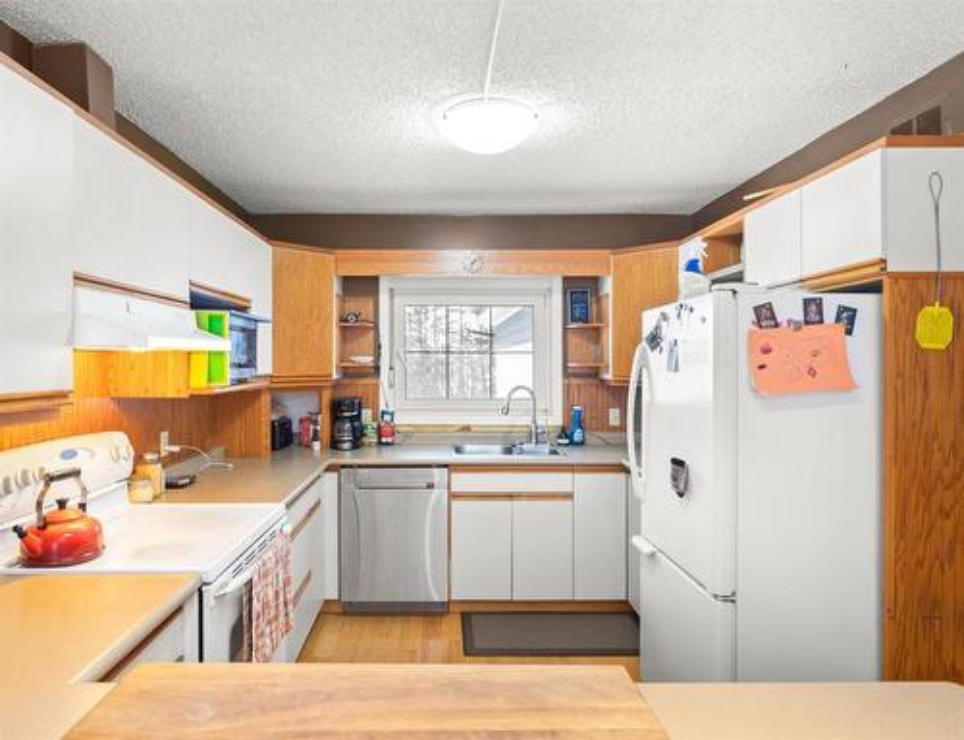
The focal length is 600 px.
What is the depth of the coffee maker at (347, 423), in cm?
364.5
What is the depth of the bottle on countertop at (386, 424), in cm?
377.3
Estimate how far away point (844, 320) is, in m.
1.72
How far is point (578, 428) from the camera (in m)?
3.78
